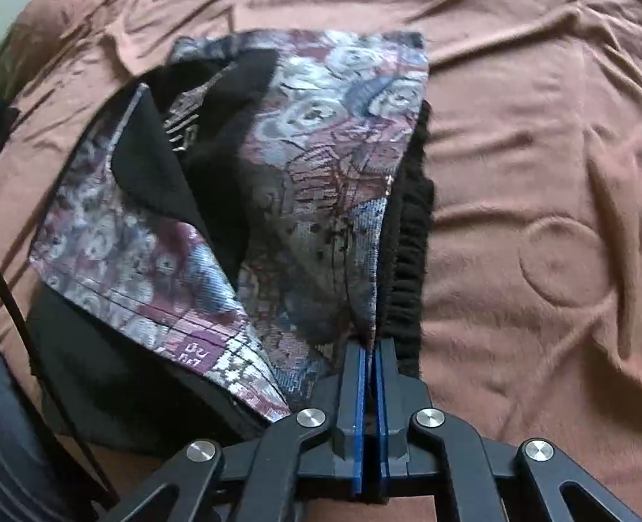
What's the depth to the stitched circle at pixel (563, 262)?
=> Approximately 15.5 centimetres
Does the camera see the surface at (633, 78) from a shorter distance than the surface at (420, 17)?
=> Yes
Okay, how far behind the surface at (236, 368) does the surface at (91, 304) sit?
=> Approximately 4.8 centimetres
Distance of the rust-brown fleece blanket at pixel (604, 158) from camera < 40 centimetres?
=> Yes
